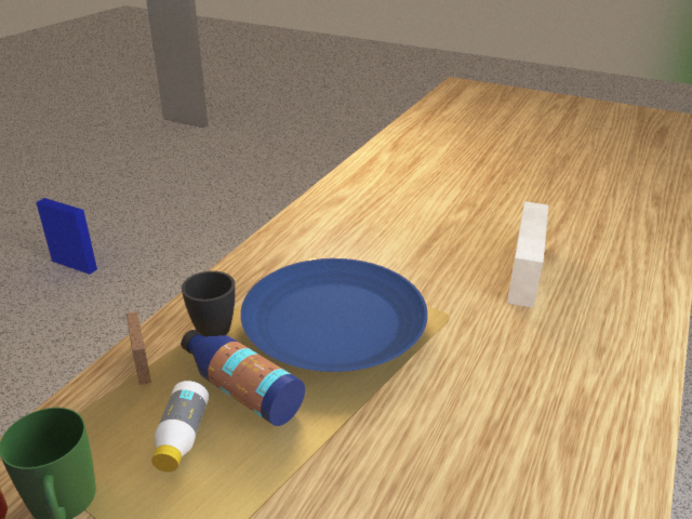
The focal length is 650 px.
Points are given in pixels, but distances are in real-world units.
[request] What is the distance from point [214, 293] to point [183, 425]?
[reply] 0.257 m.
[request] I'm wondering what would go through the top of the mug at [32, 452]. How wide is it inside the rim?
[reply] 0.079 m.
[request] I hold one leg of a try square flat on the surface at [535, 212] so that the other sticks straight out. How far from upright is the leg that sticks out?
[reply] 0°.
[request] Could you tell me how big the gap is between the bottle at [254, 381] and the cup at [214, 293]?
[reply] 0.020 m.
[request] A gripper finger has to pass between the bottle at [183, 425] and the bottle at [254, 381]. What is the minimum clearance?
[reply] 0.017 m.
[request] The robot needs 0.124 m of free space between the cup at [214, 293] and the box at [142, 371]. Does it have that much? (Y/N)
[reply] N.
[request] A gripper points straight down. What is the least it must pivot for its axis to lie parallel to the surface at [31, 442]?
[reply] 3°.
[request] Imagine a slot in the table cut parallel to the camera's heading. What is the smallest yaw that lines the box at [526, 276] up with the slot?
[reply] 17°.
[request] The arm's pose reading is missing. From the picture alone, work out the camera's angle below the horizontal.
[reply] 33°.
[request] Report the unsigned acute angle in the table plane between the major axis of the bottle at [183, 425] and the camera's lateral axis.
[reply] 86°.
